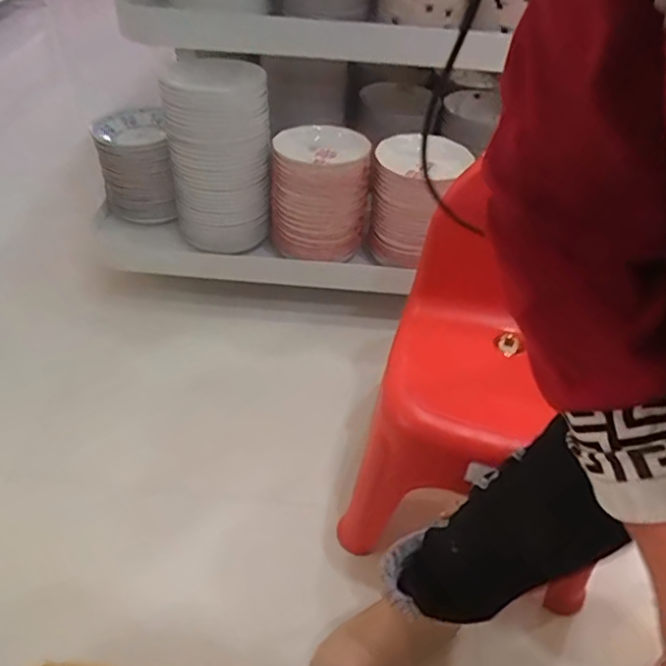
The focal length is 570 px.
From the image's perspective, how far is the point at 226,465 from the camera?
1200mm

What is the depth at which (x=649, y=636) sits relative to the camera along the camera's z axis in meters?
0.818

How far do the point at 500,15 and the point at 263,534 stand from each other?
0.974 metres

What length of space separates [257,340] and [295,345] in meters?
0.083

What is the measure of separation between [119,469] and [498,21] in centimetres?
112.6

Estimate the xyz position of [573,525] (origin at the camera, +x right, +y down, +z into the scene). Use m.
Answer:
(0.281, 0.225, 0.669)

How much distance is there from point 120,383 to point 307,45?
0.820m

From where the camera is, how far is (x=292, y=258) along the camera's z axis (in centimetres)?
119.2

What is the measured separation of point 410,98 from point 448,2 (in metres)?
0.396

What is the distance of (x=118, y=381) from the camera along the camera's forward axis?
50.15 inches

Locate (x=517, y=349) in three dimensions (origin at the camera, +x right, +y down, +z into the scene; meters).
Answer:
(0.281, 0.025, 0.872)

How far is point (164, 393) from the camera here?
4.179ft

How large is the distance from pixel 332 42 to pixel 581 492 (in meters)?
0.980

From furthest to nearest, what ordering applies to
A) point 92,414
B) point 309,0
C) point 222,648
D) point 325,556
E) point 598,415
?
point 92,414, point 309,0, point 325,556, point 222,648, point 598,415

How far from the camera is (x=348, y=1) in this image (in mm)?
1176

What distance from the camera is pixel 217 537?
931 millimetres

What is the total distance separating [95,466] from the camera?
124.9 cm

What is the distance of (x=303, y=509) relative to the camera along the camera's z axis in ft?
3.178

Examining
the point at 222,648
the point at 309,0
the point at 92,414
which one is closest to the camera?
the point at 222,648

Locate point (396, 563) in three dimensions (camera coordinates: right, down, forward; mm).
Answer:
(80, 292, 724)

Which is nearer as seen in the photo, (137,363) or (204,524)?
(204,524)

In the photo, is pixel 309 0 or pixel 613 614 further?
pixel 309 0

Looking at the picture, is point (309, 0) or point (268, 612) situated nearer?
point (268, 612)
